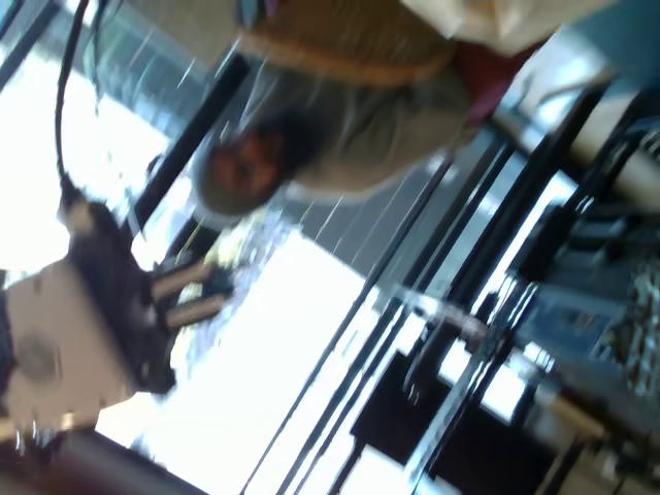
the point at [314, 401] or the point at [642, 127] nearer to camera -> point at [642, 127]
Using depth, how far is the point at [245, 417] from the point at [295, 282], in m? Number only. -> 0.76
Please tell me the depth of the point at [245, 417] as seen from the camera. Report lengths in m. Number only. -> 3.28
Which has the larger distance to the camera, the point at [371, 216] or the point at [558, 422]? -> point at [371, 216]
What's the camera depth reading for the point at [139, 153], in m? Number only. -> 3.16
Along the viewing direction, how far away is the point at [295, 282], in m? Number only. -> 3.49
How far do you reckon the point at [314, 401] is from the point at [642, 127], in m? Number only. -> 1.97
